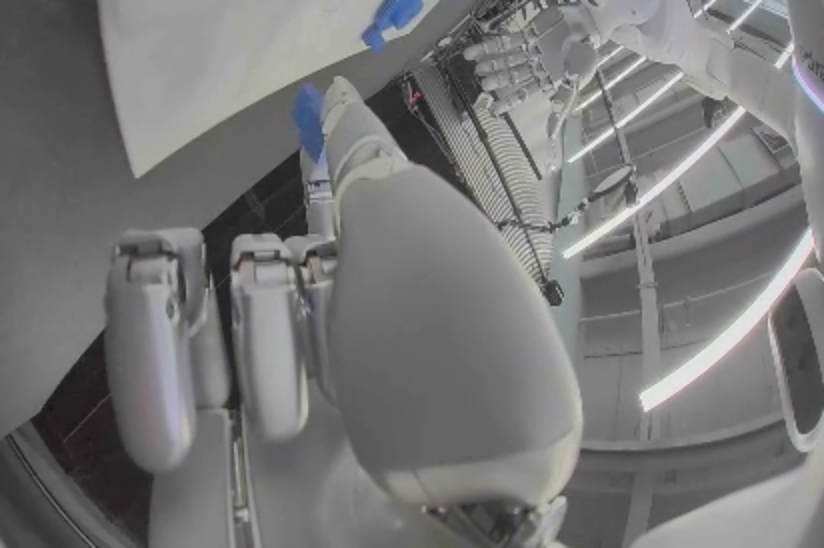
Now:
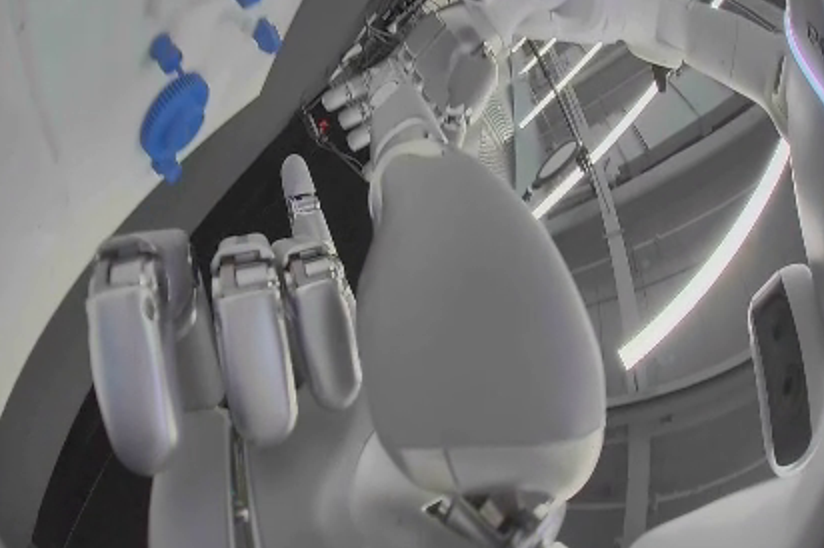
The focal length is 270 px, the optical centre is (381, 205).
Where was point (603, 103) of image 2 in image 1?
[651, 156]
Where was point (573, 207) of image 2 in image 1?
[610, 253]
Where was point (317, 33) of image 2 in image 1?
[450, 4]
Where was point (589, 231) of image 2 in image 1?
[623, 280]
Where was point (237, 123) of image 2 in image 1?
[385, 49]
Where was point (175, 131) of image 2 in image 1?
[407, 5]
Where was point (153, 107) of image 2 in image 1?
out of view
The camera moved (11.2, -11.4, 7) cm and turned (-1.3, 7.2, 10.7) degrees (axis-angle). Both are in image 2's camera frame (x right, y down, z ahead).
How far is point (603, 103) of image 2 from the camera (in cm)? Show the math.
In image 1: (651, 156)
Lens distortion: too large to triangulate
Estimated depth ≈ 328.9 cm
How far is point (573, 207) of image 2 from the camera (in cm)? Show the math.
In image 1: (610, 253)
Lens distortion: too large to triangulate
Estimated depth ≈ 307.9 cm
